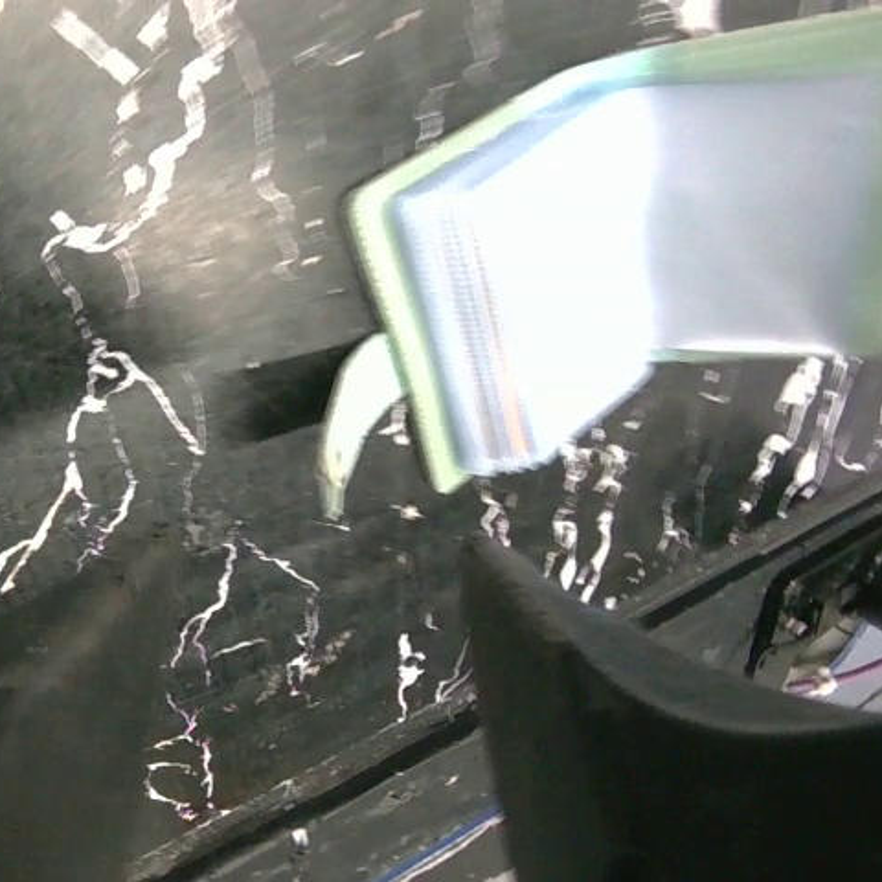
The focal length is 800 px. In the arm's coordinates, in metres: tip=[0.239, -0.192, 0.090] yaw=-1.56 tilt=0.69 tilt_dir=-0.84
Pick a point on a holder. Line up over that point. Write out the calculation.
Holder: at (666, 241)
Spot straight below the gripper: (181, 426)
Gap right in the picture ≈ 0.143 m
Gap up in the picture ≈ 0.035 m
Picture right, in the arm's axes = (cos(yaw), sin(yaw)) = (cos(-1.56), sin(-1.56)) = (0.011, -1.000)
Picture up, in the arm's axes = (-sin(yaw), cos(yaw)) = (1.000, 0.011)
Move = gap right × picture right + gap up × picture up = 0.143 × (0.011, -1.000) + 0.035 × (1.000, 0.011) = (0.037, -0.143) m
Target = tip + move = (0.239, -0.192) + (0.037, -0.143) = (0.276, -0.335) m
Length of the move = √(0.037² + (-0.143)²) = 0.148 m
Lined up to begin with (within 0.02 m)? 0.148 ≥ 0.02, so no
